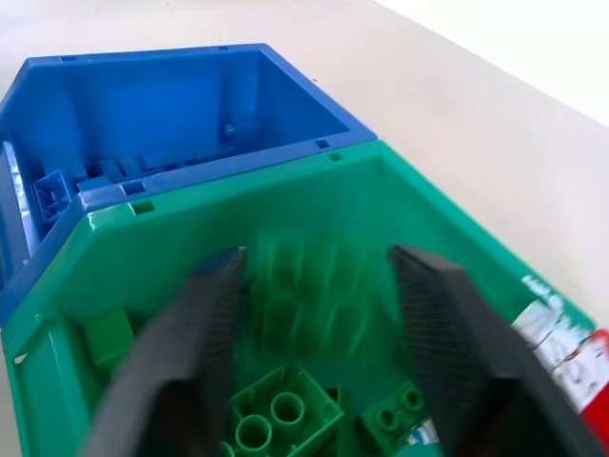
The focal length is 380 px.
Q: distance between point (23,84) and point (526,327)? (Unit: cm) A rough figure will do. ~26 cm.
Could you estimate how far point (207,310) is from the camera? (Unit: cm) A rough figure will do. ~7 cm.
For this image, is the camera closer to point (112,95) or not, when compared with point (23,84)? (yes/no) No.
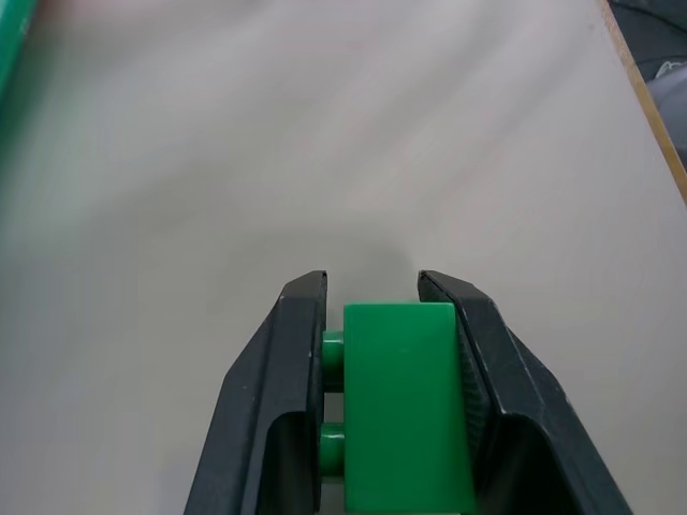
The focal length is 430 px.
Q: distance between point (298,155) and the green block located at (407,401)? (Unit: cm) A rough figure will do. ~8 cm.
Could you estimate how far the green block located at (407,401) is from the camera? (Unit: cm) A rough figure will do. ~7 cm.
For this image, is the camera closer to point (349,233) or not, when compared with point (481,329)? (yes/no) No.
